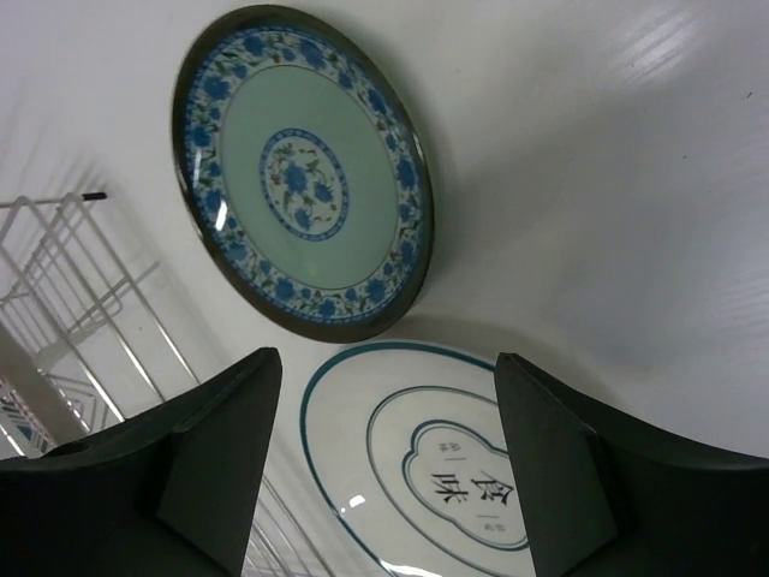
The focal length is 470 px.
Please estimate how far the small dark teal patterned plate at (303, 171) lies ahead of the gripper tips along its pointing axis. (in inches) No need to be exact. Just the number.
4
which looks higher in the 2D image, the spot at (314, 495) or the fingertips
the fingertips
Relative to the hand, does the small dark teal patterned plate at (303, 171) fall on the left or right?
left
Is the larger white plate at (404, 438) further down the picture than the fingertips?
yes
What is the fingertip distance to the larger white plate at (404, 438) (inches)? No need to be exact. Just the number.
5
